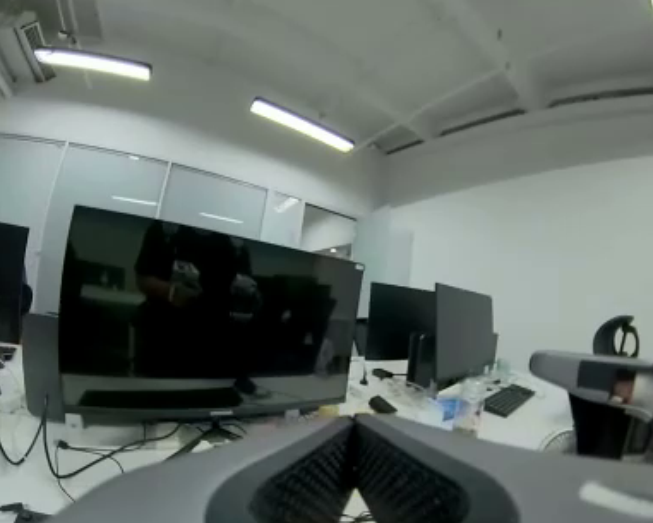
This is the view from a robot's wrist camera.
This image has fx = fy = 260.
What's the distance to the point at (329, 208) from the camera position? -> 359.4 cm.
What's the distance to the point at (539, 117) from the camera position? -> 206.9 cm.
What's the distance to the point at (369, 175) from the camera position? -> 398.6 cm.
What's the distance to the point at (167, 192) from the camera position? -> 253.7 cm.
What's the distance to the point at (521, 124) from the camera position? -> 227.2 cm.
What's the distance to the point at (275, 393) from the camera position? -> 50.8 cm.
